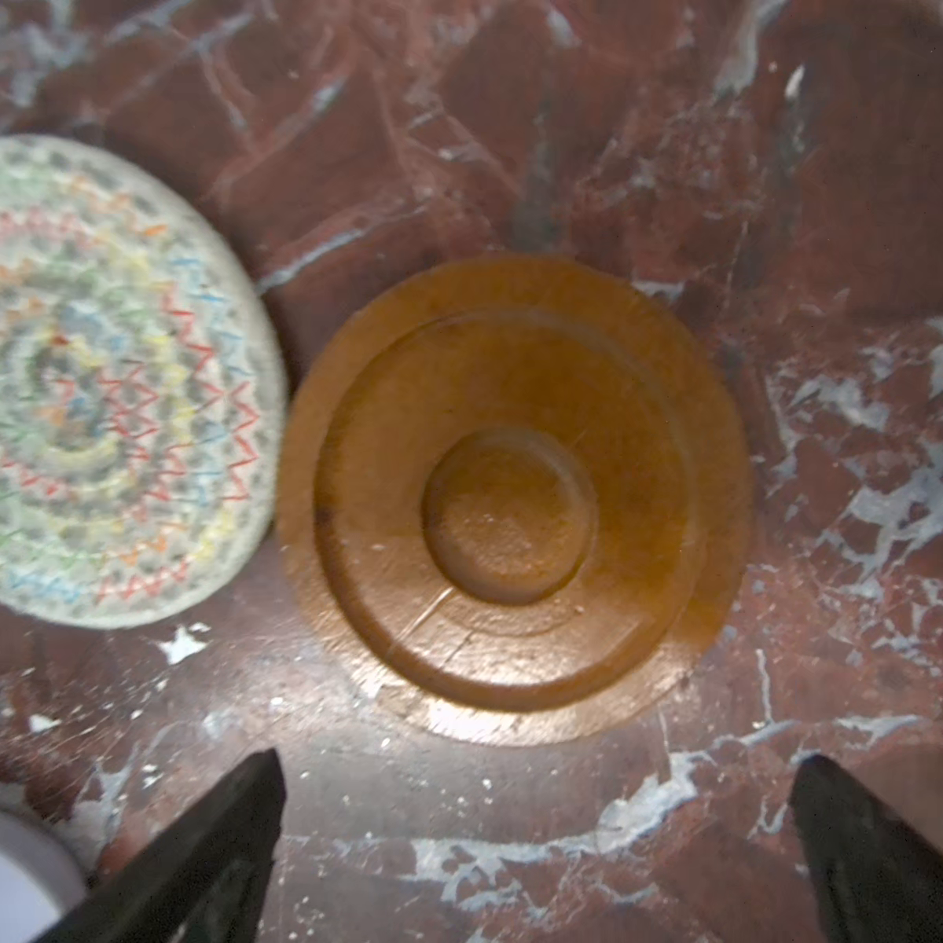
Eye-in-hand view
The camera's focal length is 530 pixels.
How much is the width of the wooden coasters in millimeters? Spell it out.
=> one hundred eight millimetres
Now find how far the cream braided coaster at (65, 376) is from the wooden coasters at (513, 489). (in millimeters) Spell it out.
=> one hundred seven millimetres
